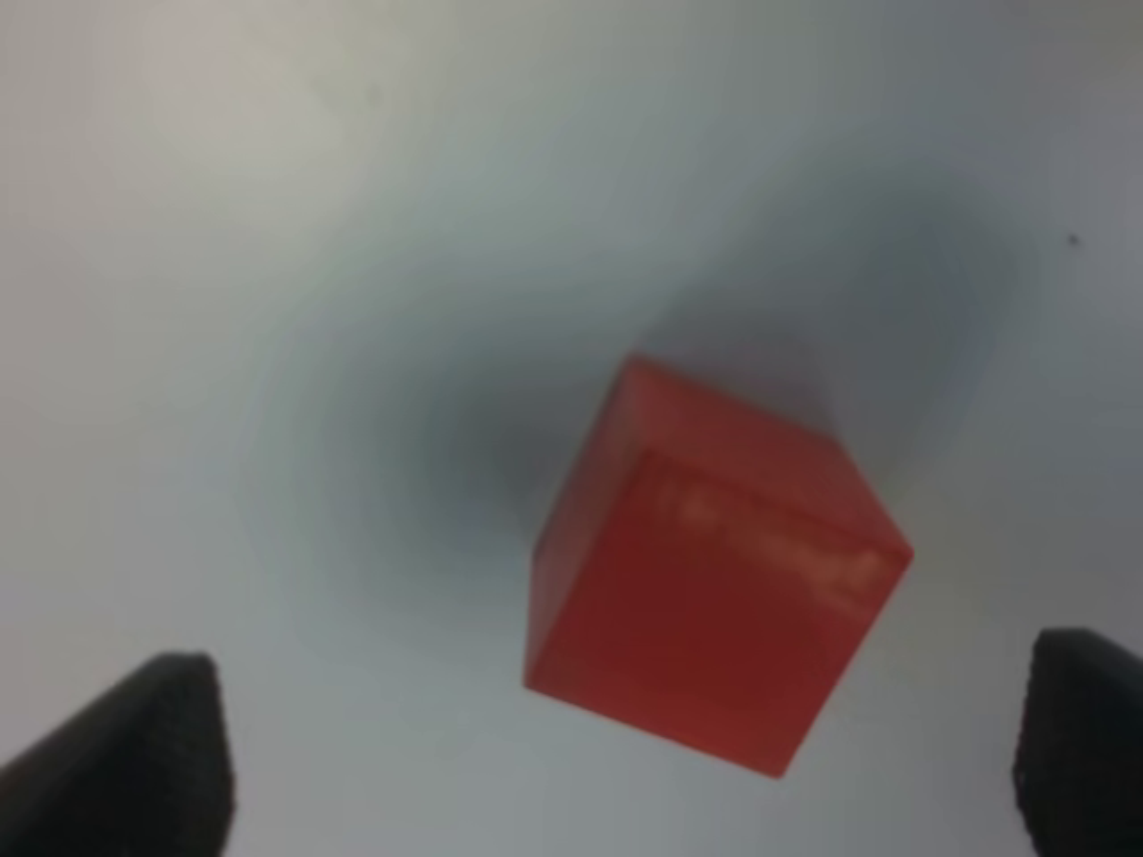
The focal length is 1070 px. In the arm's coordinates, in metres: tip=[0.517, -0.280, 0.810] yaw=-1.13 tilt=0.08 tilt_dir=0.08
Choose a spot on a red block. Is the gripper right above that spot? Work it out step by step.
Red block: at (715, 572)
Going straight down, the gripper lands at: (597, 616)
Gap right in the image ≈ 0.015 m
Gap up in the image ≈ 0.006 m
Image right, in the arm's axes = (cos(yaw), sin(yaw)) = (cos(-1.13), sin(-1.13)) = (0.427, -0.904)
Image up, in the arm's axes = (-sin(yaw), cos(yaw)) = (0.904, 0.427)
Move = gap right × image right + gap up × image up = 0.015 × (0.427, -0.904) + 0.006 × (0.904, 0.427) = (0.012, -0.011) m
Goal = tip + move = (0.517, -0.280) + (0.012, -0.011) = (0.529, -0.291) m
Distance to move = √(0.012² + (-0.011)²) = 0.016 m
Lined up (within 0.02 m)? 0.016 < 0.02, so yes
